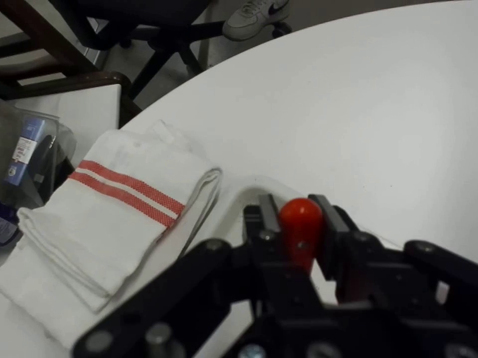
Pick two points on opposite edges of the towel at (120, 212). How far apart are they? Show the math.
True size: about 19.9 cm
Opposite edges: (18, 305), (190, 150)
Size in the image = sqrt((190 - 18)^2 + (305 - 150)^2) = 232 px
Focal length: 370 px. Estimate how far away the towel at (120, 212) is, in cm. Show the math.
Depth = focal length * true size / size in the image = 370 * 19.9 / 232 = 31.7 cm
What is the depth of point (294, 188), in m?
0.340
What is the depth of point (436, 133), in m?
0.325
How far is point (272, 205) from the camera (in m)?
0.153
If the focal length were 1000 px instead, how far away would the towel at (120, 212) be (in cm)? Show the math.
Depth = focal length * true size / size in the image = 1000 * 19.9 / 232 = 85.8 cm
